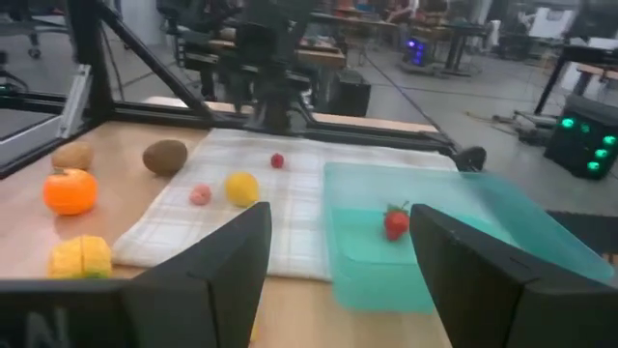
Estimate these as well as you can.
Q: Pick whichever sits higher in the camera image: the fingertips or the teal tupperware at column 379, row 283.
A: The fingertips
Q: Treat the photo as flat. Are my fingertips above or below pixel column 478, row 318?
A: Above
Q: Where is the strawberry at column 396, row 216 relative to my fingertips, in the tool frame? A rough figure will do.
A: 10 centimetres right, 13 centimetres down, 25 centimetres forward
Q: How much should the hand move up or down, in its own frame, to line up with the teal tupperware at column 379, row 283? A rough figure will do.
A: 13 centimetres down
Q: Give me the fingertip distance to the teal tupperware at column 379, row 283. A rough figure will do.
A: About 19 centimetres
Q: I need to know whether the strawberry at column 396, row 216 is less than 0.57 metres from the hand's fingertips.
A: Yes
